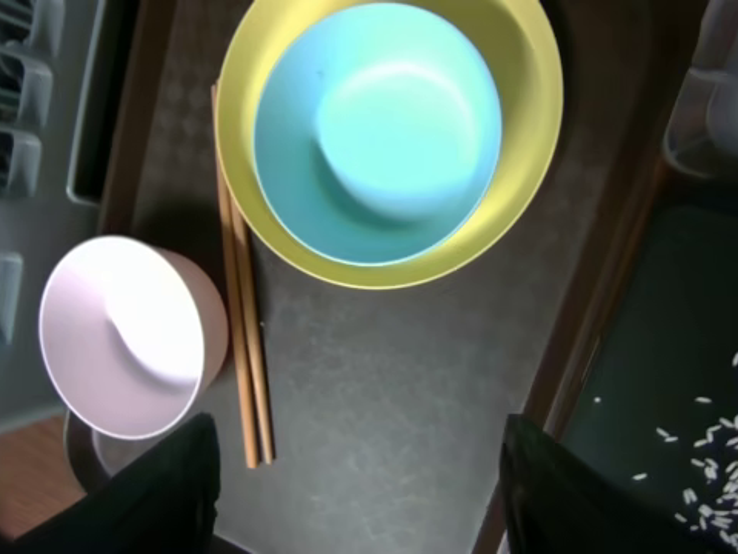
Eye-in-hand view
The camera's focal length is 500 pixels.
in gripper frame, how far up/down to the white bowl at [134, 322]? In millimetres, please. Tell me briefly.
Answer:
It's 97 millimeters down in the gripper's frame.
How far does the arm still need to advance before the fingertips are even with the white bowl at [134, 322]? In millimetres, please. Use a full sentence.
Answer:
Counting only the direction the gripper points, the white bowl is ahead of the jaw tips by 219 millimeters.
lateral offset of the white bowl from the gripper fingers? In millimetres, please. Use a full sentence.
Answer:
The side-to-side move that centers the gripper on the white bowl is 149 millimeters left.
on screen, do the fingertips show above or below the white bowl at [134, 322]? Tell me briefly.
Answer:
The fingertips appear below the white bowl at [134, 322] in the picture.
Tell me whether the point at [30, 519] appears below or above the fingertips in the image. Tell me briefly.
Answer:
In the image, the point at [30, 519] is below the fingertips.
